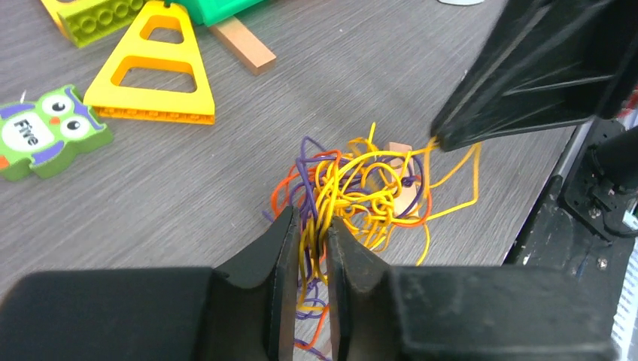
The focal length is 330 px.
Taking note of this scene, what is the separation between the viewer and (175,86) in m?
0.287

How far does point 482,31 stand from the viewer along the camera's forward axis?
0.462 metres

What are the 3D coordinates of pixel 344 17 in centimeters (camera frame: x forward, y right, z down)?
(39.0, 3.1, -19.7)

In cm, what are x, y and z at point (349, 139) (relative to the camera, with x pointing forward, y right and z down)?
(31.6, 2.9, -4.1)

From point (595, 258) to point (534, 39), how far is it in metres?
0.311

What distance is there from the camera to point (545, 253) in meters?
0.323

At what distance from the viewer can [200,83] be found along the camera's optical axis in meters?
0.277

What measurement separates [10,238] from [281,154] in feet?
0.635

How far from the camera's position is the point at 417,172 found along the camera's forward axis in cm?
31.5

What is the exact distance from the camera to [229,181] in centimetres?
26.4

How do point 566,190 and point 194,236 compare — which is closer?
point 194,236

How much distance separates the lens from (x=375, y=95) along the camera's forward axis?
350 mm

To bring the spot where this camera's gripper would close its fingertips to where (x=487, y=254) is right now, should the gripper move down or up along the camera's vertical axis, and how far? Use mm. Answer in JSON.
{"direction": "down", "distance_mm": 51}

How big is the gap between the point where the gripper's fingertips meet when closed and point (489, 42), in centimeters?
11.7

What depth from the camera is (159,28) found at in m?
0.306

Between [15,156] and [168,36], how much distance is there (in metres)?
0.163

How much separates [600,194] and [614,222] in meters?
0.033

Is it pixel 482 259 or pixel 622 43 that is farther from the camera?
pixel 482 259

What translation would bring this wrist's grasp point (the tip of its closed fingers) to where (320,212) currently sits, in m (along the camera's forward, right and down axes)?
(-0.014, 0.004, -0.005)

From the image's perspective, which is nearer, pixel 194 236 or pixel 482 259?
pixel 194 236

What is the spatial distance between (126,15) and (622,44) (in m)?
0.356

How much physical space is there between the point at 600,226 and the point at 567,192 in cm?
4.8

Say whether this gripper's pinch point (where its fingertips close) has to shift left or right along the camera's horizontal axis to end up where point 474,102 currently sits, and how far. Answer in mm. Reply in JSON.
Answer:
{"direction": "right", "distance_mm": 74}

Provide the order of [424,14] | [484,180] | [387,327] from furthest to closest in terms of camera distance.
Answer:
[424,14], [484,180], [387,327]

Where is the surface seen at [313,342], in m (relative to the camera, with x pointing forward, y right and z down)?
(0.229, -0.004, 0.114)

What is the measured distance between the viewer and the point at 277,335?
0.217 feet

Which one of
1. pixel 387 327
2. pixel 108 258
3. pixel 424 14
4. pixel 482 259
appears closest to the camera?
pixel 387 327
